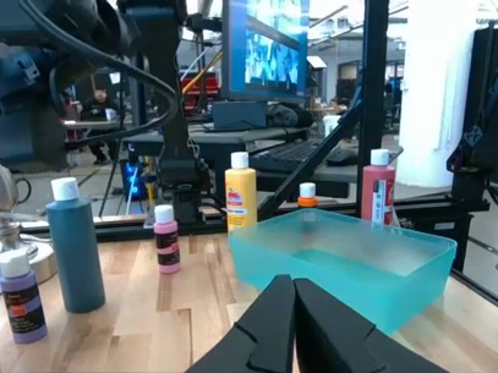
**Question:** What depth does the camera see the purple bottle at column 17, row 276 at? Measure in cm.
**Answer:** Approximately 41.9 cm.

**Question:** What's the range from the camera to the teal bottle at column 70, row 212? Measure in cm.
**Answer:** Approximately 45.7 cm.

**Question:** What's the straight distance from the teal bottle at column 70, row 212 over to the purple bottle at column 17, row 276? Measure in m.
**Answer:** Approximately 0.089 m.

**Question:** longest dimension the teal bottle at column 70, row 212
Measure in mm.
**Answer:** Approximately 168 mm.

